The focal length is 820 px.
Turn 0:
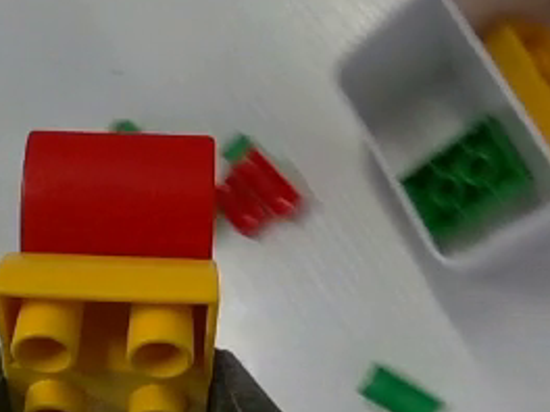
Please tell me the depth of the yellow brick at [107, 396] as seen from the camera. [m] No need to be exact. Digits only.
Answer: 0.13
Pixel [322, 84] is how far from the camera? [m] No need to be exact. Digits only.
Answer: 0.41
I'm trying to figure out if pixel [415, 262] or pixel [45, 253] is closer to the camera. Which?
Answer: pixel [45, 253]
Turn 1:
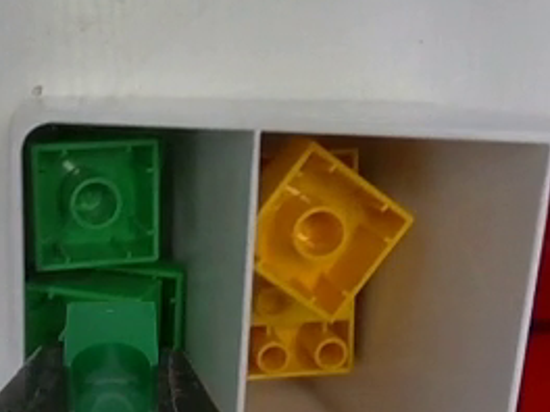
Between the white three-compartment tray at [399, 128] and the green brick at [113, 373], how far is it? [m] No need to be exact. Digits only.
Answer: 0.07
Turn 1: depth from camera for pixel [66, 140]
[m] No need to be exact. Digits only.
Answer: 0.19
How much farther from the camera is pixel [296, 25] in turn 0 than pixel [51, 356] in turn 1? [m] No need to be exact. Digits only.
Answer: 0.29
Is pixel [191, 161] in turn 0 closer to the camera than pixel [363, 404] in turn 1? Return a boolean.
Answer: true
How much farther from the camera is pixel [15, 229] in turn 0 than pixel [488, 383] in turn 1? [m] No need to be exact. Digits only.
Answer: 0.26
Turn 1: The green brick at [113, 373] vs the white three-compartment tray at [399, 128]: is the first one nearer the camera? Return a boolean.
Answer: true
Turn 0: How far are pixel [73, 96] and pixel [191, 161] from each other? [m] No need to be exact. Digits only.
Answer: 0.33
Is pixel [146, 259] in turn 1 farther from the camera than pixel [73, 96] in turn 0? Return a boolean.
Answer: false
